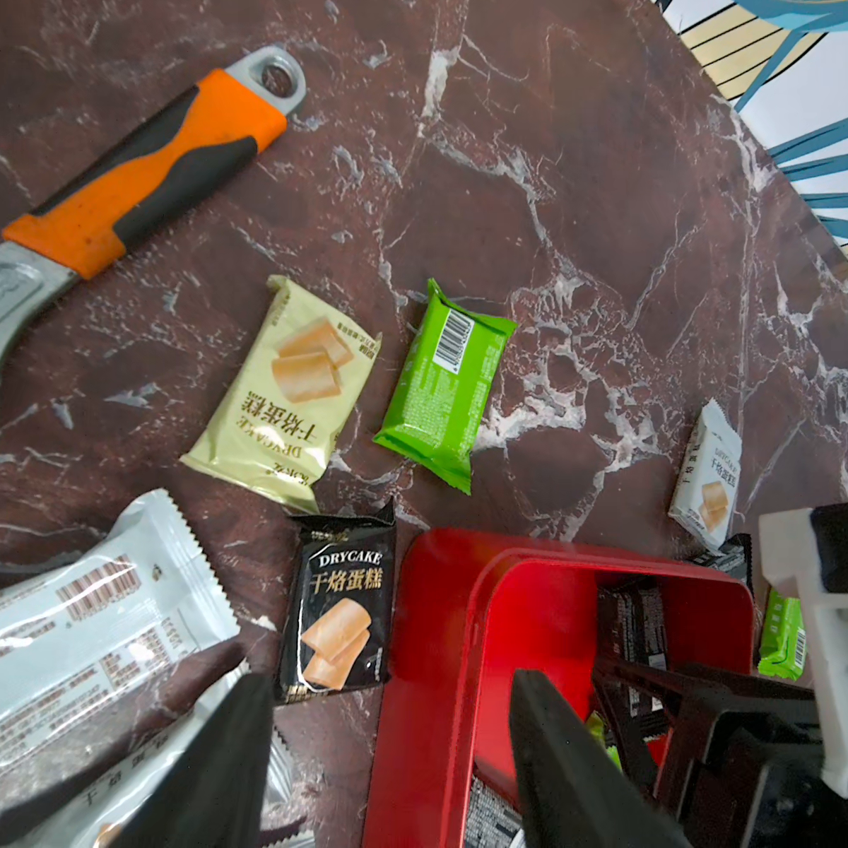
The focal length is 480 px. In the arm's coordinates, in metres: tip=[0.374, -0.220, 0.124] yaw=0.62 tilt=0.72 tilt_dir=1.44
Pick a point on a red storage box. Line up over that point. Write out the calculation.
Red storage box: at (501, 575)
Spot straight below the gripper: (249, 567)
Offset right in the picture ≈ 0.073 m
Offset up in the picture ≈ 0.001 m
Picture right, in the arm's axes = (cos(yaw), sin(yaw)) = (cos(0.62), sin(0.62)) = (0.814, 0.581)
Picture up, in the arm's axes = (-sin(yaw), cos(yaw)) = (-0.581, 0.814)
Move = offset right × picture right + offset up × picture up = 0.073 × (0.814, 0.581) + 0.001 × (-0.581, 0.814) = (0.059, 0.043) m
Goal = tip + move = (0.374, -0.220) + (0.059, 0.043) = (0.433, -0.177) m
Length of the move = √(0.059² + 0.043²) = 0.073 m
Lined up already (within 0.02 m)? 0.073 ≥ 0.02, so no
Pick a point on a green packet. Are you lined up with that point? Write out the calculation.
Green packet: at (430, 425)
Spot straight below the gripper: (249, 567)
Offset right in the picture ≈ 0.074 m
Offset up in the picture ≈ 0.052 m
Picture right, in the arm's axes = (cos(yaw), sin(yaw)) = (cos(0.62), sin(0.62)) = (0.814, 0.581)
Picture up, in the arm's axes = (-sin(yaw), cos(yaw)) = (-0.581, 0.814)
Move = offset right × picture right + offset up × picture up = 0.074 × (0.814, 0.581) + 0.052 × (-0.581, 0.814) = (0.030, 0.085) m
Goal = tip + move = (0.374, -0.220) + (0.030, 0.085) = (0.404, -0.135) m
Length of the move = √(0.030² + 0.085²) = 0.090 m
Lined up (within 0.02 m)? 0.090 ≥ 0.02, so no
